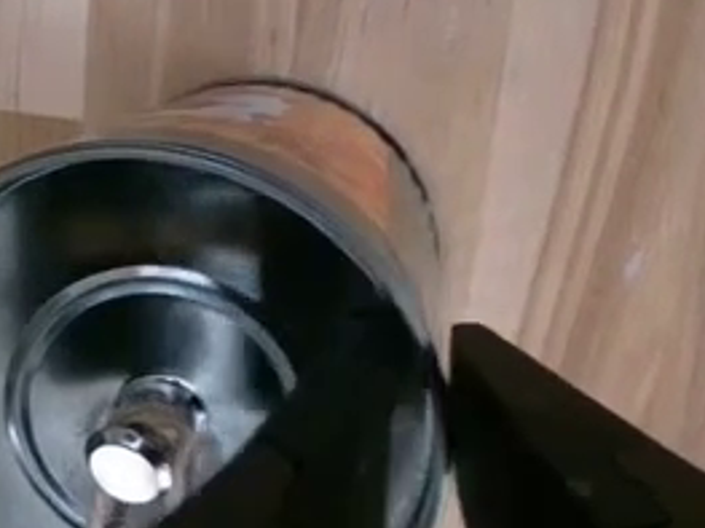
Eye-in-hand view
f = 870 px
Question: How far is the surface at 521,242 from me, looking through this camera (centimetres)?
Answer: 18.1 centimetres.

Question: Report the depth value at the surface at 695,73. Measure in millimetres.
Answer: 167 millimetres.

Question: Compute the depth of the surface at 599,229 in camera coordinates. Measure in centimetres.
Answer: 17.9 centimetres.

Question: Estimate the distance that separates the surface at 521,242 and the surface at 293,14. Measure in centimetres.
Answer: 6.6 centimetres.

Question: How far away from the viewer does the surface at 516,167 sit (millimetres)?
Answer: 175 millimetres.

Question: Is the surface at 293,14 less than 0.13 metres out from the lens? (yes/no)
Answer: No.

